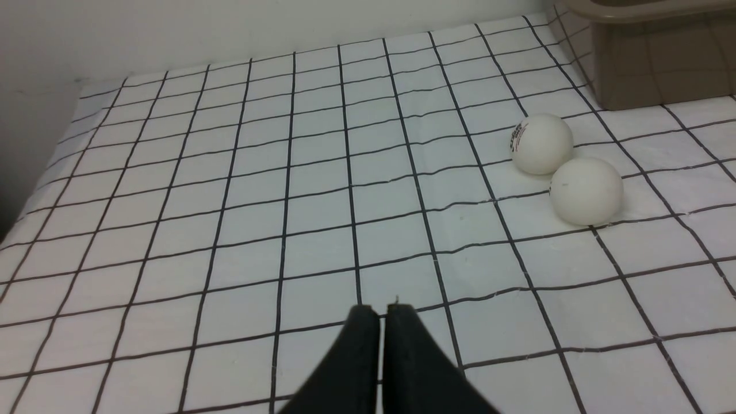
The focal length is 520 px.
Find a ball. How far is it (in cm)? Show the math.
Location: (543, 134)
Opposite edges: (510, 144), (572, 144)
Size in pixels = 572 − 510 = 62 px
Actual size ≈ 4.0 cm
Distance = focal length × actual size ÷ size in pixels = 520 × 4.0 ÷ 62 = 33.5 cm
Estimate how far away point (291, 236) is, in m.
0.359
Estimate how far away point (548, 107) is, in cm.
42.6
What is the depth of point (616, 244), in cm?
31.2
